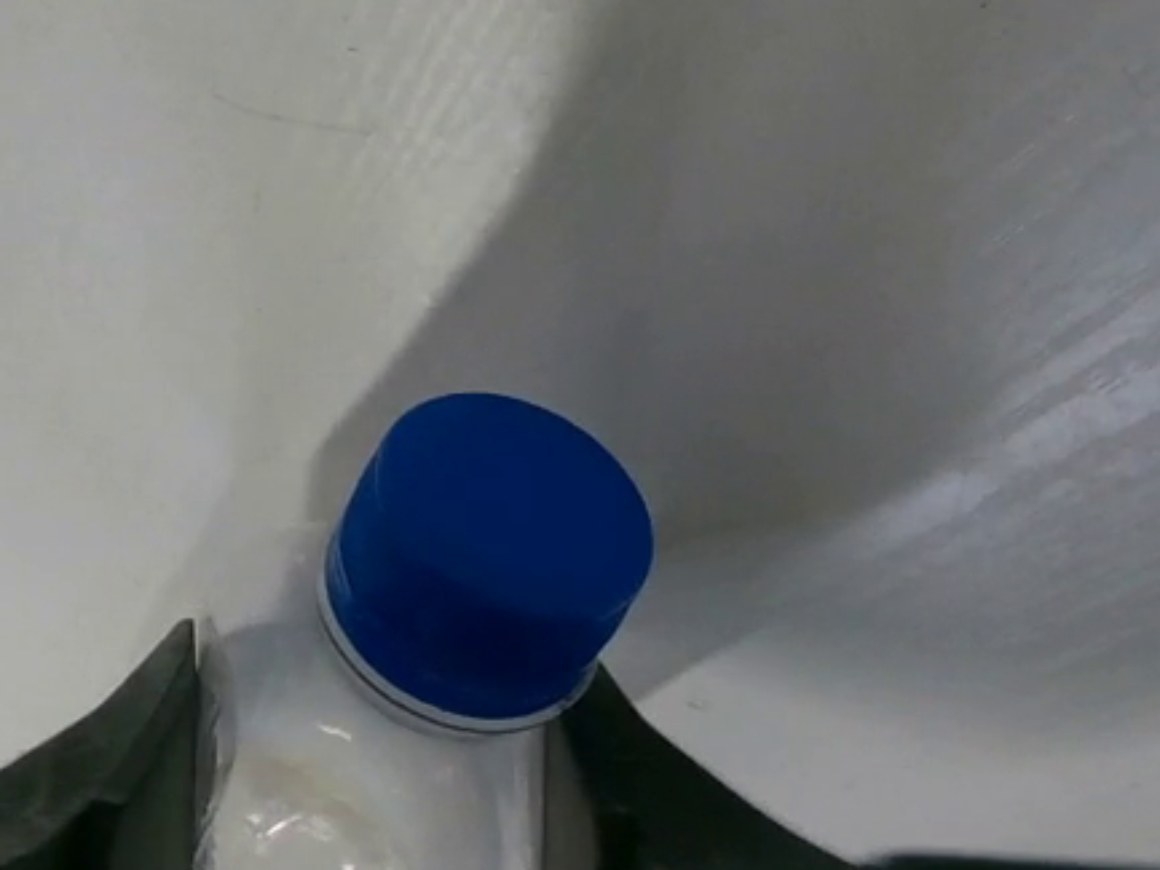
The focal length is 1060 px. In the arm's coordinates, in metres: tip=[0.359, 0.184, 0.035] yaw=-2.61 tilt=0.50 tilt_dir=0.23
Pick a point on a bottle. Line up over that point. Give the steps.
Bottle: at (389, 841)
Going straight down, the gripper lands at: (384, 649)
Error right in the image ≈ 0.017 m
Error up in the image ≈ 0.006 m, ignoring height (the point only appears below the landing spot because of the viewpoint)
Image right, in the arm's axes = (cos(yaw), sin(yaw)) = (cos(-2.61), sin(-2.61)) = (-0.862, -0.507)
Image up, in the arm's axes = (-sin(yaw), cos(yaw)) = (0.507, -0.862)
Move = error right · image right + error up · image up = 0.017 · (-0.862, -0.507) + 0.006 · (0.507, -0.862) = (-0.012, -0.014) m
Goal = tip + move = (0.359, 0.184) + (-0.012, -0.014) = (0.347, 0.170) m
Length of the move = √((-0.012)² + (-0.014)²) = 0.018 m
Lined up before the move (within 0.02 m)? 0.018 < 0.02, so yes
